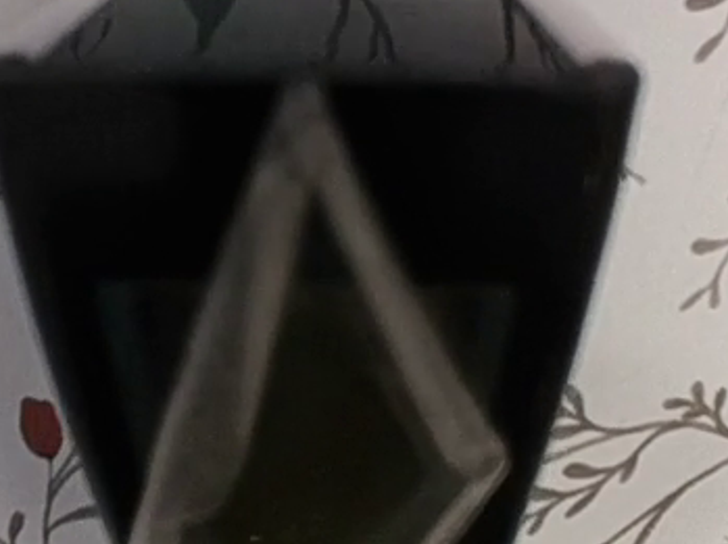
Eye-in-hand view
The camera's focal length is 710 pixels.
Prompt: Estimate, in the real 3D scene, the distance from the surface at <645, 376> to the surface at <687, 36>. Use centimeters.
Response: ~5.7cm

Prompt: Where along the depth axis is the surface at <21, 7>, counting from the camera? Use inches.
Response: ~3.4in

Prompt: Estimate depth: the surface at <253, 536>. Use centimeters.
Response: ~5.3cm

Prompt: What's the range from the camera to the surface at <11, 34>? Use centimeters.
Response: ~8.8cm

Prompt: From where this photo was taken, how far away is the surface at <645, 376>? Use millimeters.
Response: ~116mm

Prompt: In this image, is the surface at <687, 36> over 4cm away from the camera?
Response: Yep

